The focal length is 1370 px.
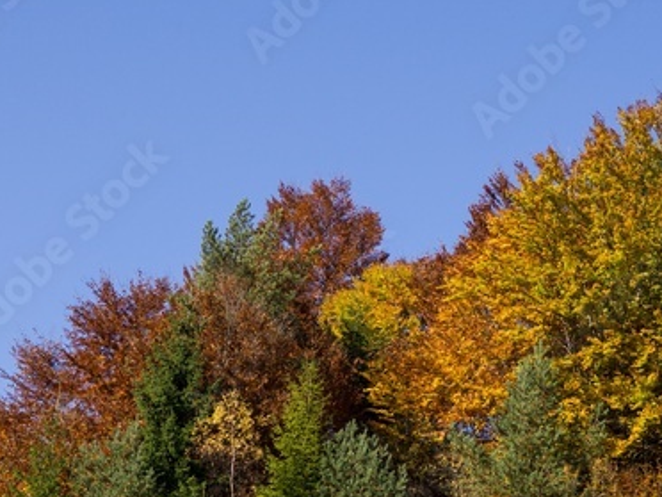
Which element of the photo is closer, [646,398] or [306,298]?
[646,398]

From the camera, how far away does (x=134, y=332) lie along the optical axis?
55703 millimetres

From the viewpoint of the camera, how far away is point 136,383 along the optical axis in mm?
49706

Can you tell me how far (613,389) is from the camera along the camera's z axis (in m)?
49.1

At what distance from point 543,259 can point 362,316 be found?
1311 centimetres

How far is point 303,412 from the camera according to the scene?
47772 mm

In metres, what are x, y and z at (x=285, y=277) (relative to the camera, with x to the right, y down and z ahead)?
(-1.84, 1.20, 57.22)

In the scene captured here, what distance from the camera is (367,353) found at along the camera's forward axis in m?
59.0

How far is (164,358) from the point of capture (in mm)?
48425

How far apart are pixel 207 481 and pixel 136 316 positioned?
10839 millimetres

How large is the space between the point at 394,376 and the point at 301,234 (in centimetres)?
2049

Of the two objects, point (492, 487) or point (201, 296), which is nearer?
point (492, 487)

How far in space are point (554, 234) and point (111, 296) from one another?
18.3m

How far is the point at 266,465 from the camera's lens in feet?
164

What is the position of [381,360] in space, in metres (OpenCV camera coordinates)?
(2.12, 4.66, 56.72)

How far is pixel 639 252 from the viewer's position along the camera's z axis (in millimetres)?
50874

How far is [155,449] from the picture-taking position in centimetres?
4656

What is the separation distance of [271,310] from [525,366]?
41.6 ft

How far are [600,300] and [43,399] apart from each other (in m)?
22.5

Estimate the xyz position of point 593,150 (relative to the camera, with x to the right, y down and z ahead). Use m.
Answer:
(10.44, -3.89, 54.04)

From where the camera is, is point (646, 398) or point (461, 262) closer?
point (646, 398)
